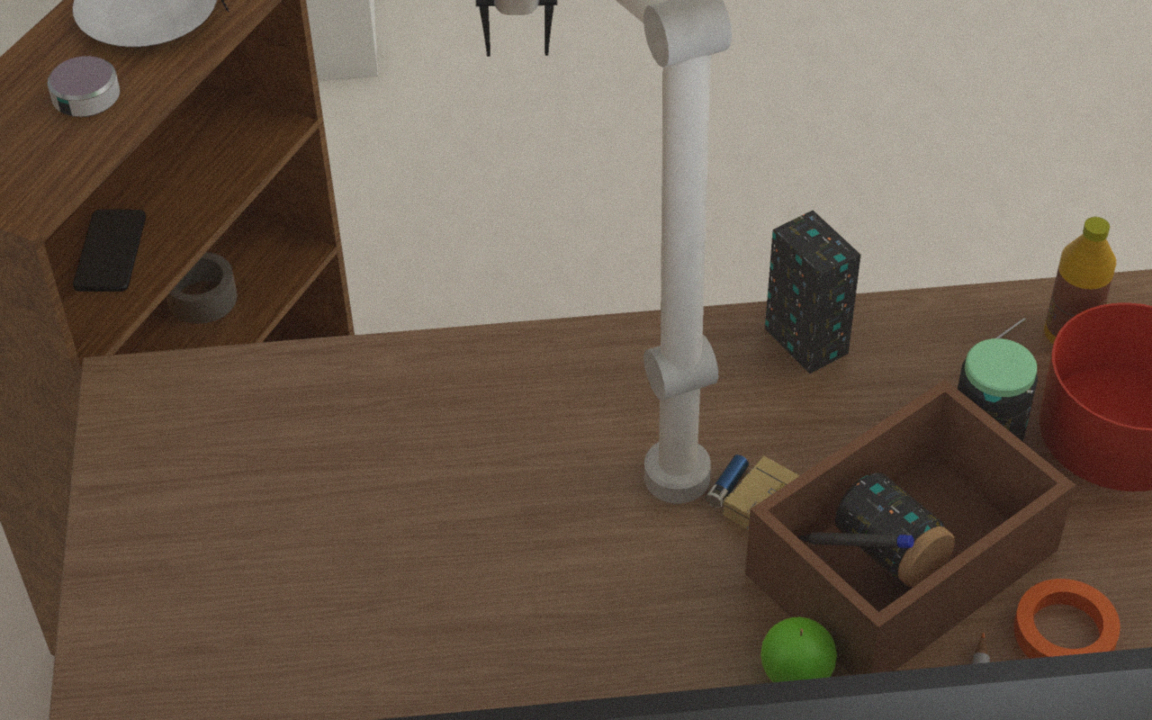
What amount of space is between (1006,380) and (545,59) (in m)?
2.087

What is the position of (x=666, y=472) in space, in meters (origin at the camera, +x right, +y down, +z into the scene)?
(0.105, 0.132, 2.302)

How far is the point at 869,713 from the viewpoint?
1.640 m

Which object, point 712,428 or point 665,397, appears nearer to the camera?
point 665,397

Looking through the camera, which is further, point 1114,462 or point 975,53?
point 975,53

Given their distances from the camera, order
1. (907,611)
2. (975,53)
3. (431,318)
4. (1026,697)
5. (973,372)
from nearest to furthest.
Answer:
1. (1026,697)
2. (907,611)
3. (973,372)
4. (431,318)
5. (975,53)

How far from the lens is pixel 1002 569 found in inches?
85.92

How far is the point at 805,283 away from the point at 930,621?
1.473 ft

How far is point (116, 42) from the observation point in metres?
2.544

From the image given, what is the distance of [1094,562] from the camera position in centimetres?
224.9

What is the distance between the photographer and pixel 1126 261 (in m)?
3.729

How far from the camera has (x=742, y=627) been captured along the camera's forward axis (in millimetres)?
2197

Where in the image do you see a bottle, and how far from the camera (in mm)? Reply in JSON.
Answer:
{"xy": [1081, 276], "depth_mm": 2374}

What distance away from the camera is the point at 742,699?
5.304 ft

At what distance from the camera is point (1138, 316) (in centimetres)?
237.3

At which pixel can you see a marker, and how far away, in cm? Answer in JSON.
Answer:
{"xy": [859, 539], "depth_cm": 213.8}

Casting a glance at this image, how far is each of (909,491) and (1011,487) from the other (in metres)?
0.124

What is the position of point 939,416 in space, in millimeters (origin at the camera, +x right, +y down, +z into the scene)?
(422, 65, 2297)

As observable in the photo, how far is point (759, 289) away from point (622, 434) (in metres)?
1.356
